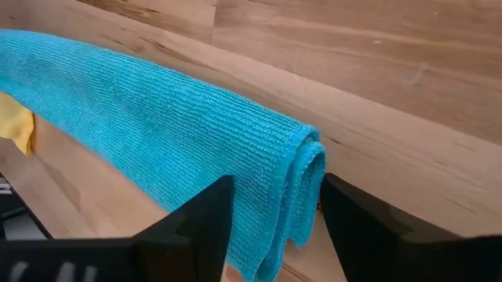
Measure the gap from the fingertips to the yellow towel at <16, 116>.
0.340 metres.

